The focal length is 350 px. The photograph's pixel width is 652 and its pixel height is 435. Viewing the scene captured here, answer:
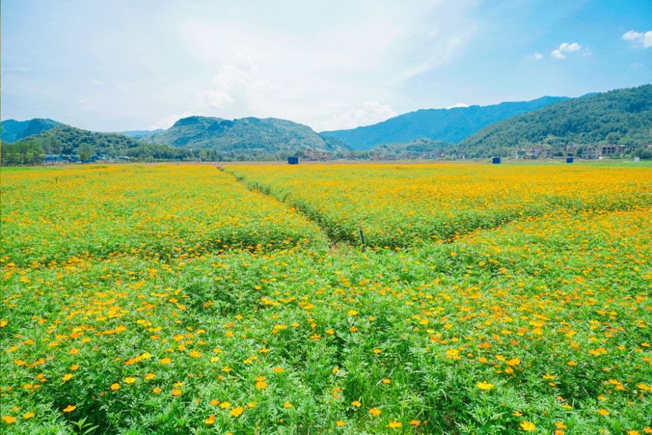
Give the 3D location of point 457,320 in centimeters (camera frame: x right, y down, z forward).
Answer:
(221, 174, 583)

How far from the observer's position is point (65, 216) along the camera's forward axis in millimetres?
15305

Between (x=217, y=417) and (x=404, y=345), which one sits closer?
(x=217, y=417)

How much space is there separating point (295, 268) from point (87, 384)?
15.7ft

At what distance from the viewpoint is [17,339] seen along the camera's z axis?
571 centimetres

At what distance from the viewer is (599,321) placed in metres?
5.92

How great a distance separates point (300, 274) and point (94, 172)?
169 feet

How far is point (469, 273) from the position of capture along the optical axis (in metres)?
8.70

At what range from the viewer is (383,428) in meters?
4.15

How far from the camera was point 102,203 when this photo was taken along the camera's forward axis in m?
19.1

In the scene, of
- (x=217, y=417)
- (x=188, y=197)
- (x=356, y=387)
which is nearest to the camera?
(x=217, y=417)

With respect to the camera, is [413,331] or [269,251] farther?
[269,251]

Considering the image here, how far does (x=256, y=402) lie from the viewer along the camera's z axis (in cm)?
405

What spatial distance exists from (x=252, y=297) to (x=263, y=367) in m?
2.74

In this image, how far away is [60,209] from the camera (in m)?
17.1

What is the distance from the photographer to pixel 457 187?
2403 cm

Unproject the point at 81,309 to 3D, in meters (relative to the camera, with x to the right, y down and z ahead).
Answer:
(-4.56, 1.71, 6.44)

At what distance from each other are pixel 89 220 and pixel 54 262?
223 inches

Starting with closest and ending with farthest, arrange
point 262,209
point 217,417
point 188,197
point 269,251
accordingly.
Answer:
point 217,417 → point 269,251 → point 262,209 → point 188,197

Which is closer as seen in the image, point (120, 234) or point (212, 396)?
point (212, 396)

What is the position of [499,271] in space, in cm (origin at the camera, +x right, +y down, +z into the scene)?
(436, 136, 869)

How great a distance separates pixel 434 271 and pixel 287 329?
4.54m

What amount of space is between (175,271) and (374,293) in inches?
196
